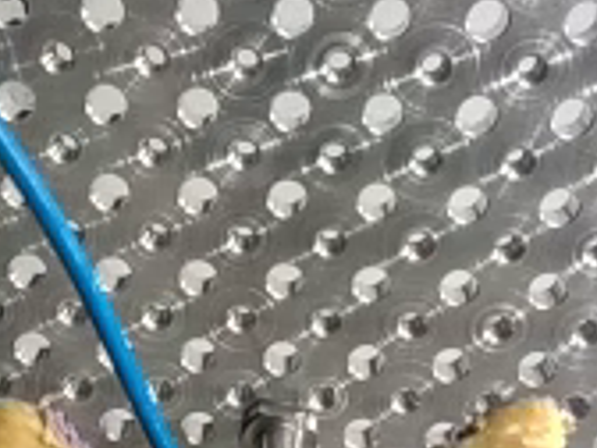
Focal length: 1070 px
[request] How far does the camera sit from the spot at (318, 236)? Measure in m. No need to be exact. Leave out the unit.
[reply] 0.24
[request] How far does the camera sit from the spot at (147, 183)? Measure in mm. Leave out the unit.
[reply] 238
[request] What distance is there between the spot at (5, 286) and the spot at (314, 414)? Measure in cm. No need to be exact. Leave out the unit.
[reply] 8
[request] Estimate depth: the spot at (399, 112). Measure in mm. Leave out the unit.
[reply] 232
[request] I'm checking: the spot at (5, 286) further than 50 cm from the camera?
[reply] no
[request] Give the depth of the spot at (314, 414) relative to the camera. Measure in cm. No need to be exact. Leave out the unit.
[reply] 26
